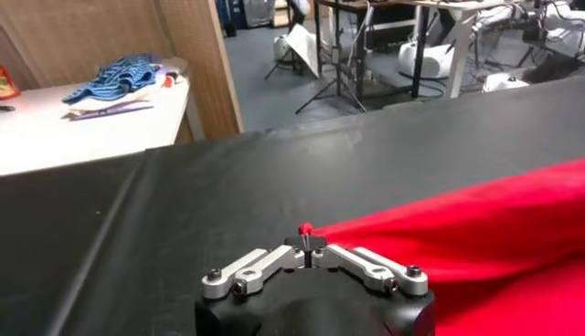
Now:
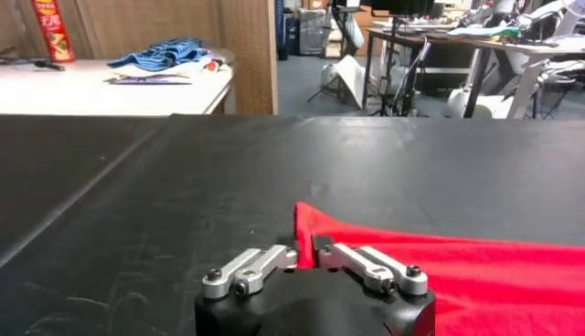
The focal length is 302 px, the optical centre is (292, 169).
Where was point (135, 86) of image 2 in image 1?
[97, 119]
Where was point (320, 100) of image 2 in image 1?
[277, 76]
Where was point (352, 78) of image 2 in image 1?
[304, 49]
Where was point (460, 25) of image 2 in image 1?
out of view
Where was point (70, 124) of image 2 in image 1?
[52, 180]
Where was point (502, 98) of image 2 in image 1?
[445, 49]
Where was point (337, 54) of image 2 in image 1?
[286, 21]
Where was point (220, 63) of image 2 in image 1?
[175, 76]
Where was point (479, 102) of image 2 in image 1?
[426, 55]
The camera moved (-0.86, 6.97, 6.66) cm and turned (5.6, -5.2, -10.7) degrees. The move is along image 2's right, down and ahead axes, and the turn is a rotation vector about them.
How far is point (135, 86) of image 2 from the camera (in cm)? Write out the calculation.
Match in image 1: (97, 119)
Lens distortion: small
With the camera's turn undone = (97, 119) rotated by (-5.6, 5.2, 10.7) degrees = (145, 120)
Parallax in y = 120 - 86 = 34 px
Pixels from centre = 120 - 169 = -49 px
Depth = (focal length * move down - pixels from centre * move ahead) / parallax = (302 * 6.97 - (-49) * 6.66) / 34 = (2104.94 - (-326.34)) / 34 = 2431.28 / 34 = 71.5 cm
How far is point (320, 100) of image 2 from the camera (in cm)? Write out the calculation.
Match in image 1: (277, 76)
Lens distortion: small
With the camera's turn undone = (277, 76) rotated by (-5.6, 5.2, 10.7) degrees = (319, 109)
Parallax in y = 109 - 100 = 9 px, too small to triangulate
Depth: about 331.4 cm
